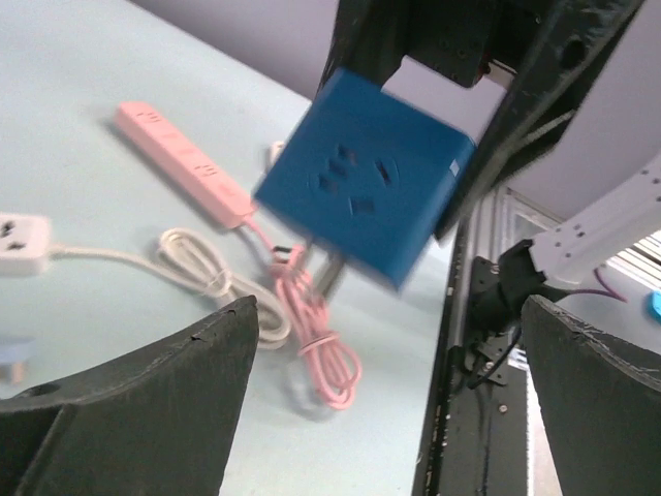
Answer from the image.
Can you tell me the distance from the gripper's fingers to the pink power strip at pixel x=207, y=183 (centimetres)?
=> 44.3 cm
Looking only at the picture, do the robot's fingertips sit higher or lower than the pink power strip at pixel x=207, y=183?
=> Lower
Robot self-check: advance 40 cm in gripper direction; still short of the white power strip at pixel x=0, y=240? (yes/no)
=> No
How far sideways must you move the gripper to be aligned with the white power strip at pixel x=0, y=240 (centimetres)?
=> Left: 35.3 cm
